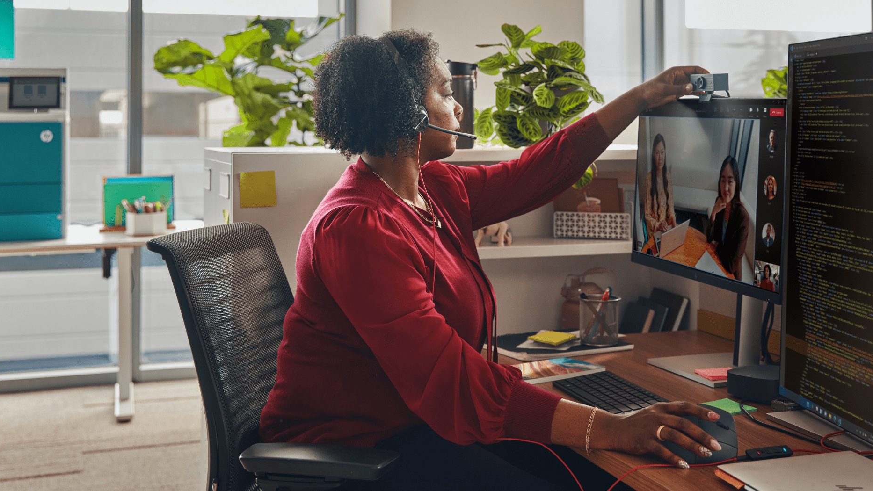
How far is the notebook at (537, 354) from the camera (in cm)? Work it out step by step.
Edges: (497, 346), (633, 346)
Real size ≈ 30.6 cm
Apparent size = 633 - 497 = 136 px
Focal length ≈ 740 px
Distance from the camera = focal length * real size / apparent size = 740 * 30.6 / 136 = 166.5 cm
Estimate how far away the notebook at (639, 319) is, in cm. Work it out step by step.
Edges: (635, 302), (625, 333)
Real size ≈ 9.1 cm
Apparent size = sqrt((635 - 625)^2 + (333 - 302)^2) = 33 px
Distance from the camera = focal length * real size / apparent size = 740 * 9.1 / 33 = 204.1 cm
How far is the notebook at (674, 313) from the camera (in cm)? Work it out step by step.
Edges: (674, 293), (661, 330)
Real size ≈ 10.3 cm
Apparent size = sqrt((674 - 661)^2 + (330 - 293)^2) = 39 px
Distance from the camera = focal length * real size / apparent size = 740 * 10.3 / 39 = 195.4 cm
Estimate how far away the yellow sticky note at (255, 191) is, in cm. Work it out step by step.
Edges: (257, 171), (257, 207)
Real size ≈ 8.5 cm
Apparent size = 207 - 171 = 36 px
Distance from the camera = focal length * real size / apparent size = 740 * 8.5 / 36 = 174.7 cm
